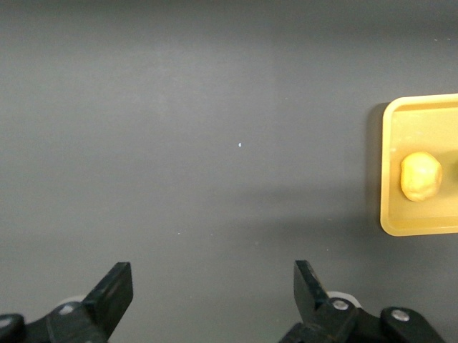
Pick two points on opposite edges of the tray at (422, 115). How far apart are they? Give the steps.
Actual size ≈ 26.5 cm
Edges: (418, 96), (418, 234)
Size in pixels = 234 - 96 = 138 px
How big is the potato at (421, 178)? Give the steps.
Actual size ≈ 9.3 cm
Edges: (421, 151), (421, 201)
Size in pixels = 201 - 151 = 50 px
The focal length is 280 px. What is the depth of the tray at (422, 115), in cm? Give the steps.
Depth = focal length · actual size / size in pixels = 280 · 26.5 / 138 = 53.8 cm
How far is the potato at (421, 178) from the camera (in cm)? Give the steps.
Depth = focal length · actual size / size in pixels = 280 · 9.3 / 50 = 52.1 cm
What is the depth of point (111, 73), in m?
0.516
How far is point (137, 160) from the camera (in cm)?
54.3
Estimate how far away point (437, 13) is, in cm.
49.6
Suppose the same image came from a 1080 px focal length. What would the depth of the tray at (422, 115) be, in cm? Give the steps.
Depth = focal length · actual size / size in pixels = 1080 · 26.5 / 138 = 207.4 cm
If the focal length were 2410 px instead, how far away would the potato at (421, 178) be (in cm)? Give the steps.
Depth = focal length · actual size / size in pixels = 2410 · 9.3 / 50 = 448.3 cm
